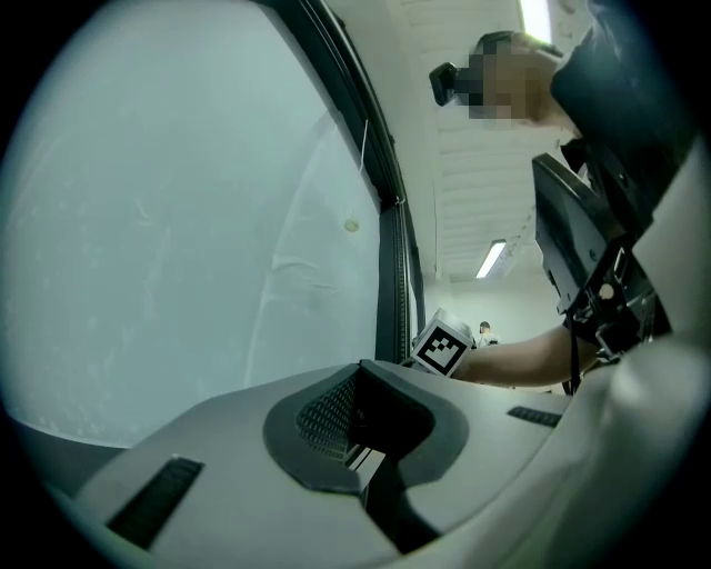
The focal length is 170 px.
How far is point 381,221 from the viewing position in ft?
2.053

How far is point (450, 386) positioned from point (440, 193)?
185.4 cm

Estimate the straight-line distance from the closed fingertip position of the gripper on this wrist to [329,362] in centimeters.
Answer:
16.6

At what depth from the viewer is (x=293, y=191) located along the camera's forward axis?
210 mm

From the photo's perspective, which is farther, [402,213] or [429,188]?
[429,188]

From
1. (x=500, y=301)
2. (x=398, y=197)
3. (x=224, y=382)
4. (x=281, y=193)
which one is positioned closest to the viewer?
(x=224, y=382)

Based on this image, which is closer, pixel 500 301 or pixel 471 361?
pixel 471 361

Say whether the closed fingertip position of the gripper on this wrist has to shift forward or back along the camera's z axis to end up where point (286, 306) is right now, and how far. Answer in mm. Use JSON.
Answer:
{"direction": "forward", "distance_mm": 77}

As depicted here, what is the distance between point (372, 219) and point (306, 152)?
1.127 ft

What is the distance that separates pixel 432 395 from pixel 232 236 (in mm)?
190

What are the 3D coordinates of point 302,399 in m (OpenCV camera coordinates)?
(-0.024, 0.051, 0.064)

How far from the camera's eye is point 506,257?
7.498ft

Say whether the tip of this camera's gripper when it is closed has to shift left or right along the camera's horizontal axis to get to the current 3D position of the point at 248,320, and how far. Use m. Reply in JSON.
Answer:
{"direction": "left", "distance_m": 0.110}

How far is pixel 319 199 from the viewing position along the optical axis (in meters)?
0.268

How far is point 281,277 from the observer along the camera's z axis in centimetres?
18.5

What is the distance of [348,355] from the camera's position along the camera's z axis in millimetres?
312

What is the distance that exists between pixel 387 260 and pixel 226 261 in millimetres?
487

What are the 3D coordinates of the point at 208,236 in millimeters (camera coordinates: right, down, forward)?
(-124, -40, 110)

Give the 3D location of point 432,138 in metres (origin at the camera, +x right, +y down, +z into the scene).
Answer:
(0.596, -1.152, 1.003)

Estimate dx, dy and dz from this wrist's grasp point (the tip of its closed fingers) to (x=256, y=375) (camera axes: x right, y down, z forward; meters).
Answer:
(-0.105, 0.034, 0.026)

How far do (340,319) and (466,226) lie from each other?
94.71 inches

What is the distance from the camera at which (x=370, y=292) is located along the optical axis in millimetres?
463

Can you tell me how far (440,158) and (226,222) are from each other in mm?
1706

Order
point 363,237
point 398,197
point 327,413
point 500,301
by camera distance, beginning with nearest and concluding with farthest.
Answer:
point 327,413, point 363,237, point 398,197, point 500,301

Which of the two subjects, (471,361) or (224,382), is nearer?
(224,382)

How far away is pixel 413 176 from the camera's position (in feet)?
4.299

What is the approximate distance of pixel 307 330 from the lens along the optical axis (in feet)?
0.707
